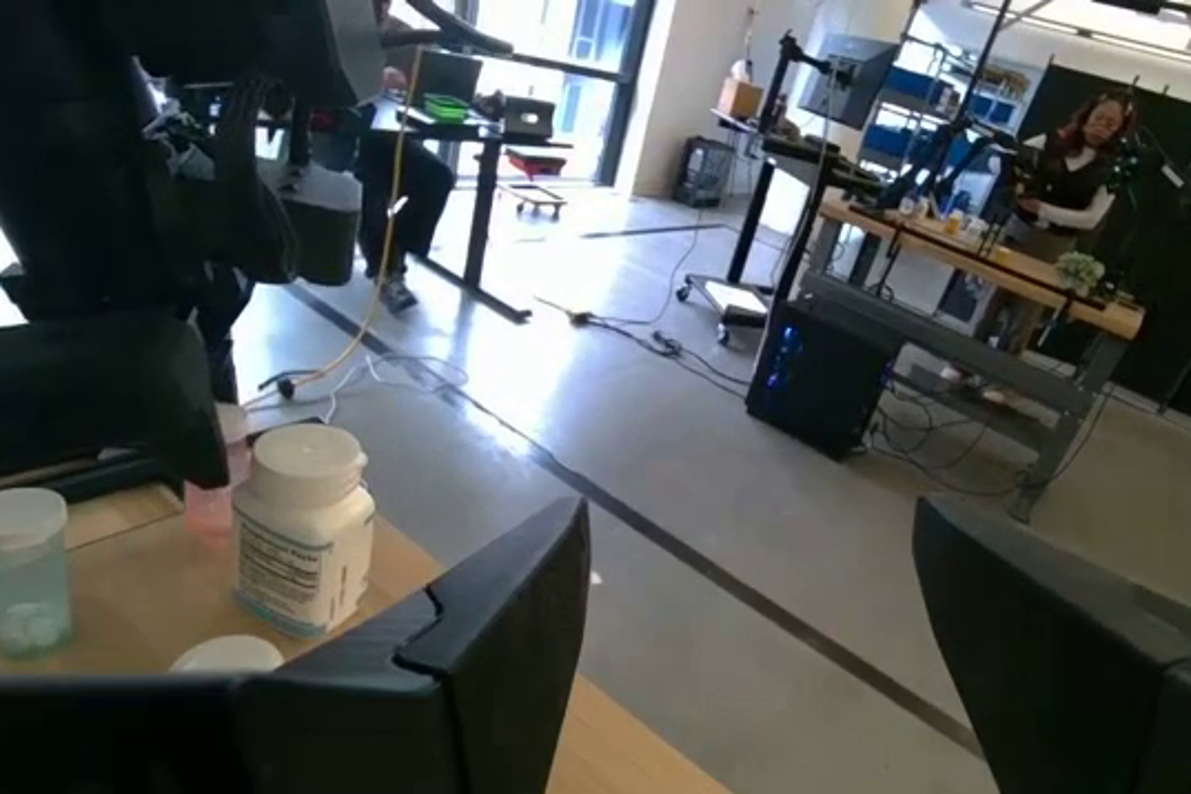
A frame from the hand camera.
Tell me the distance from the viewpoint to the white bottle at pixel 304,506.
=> Approximately 11.2 in
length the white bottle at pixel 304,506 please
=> Approximately 3.6 in
